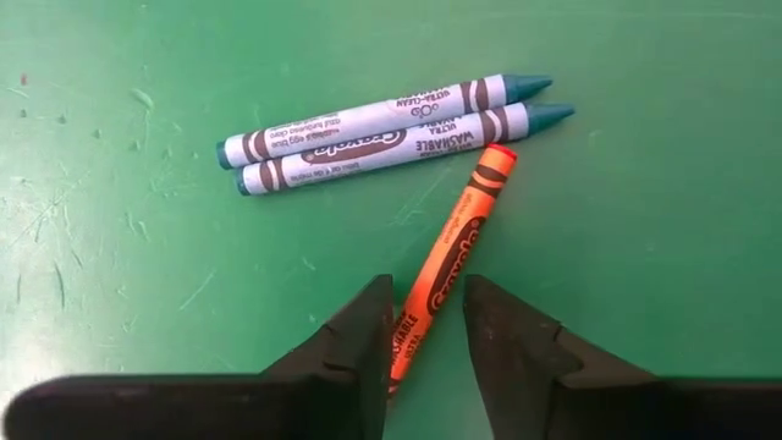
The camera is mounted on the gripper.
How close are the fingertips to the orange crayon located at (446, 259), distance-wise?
1.3 centimeters.
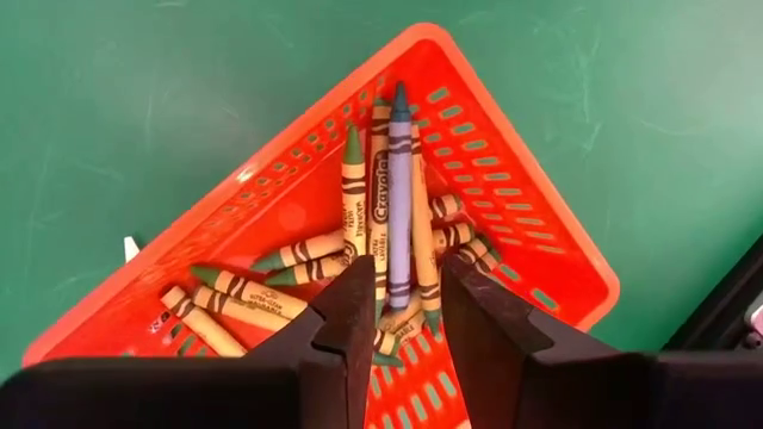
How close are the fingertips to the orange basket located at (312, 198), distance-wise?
7.2 centimeters.
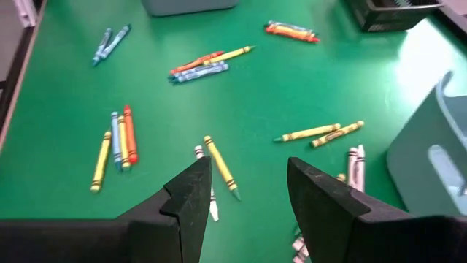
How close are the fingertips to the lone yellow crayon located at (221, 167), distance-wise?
18.0 centimeters.
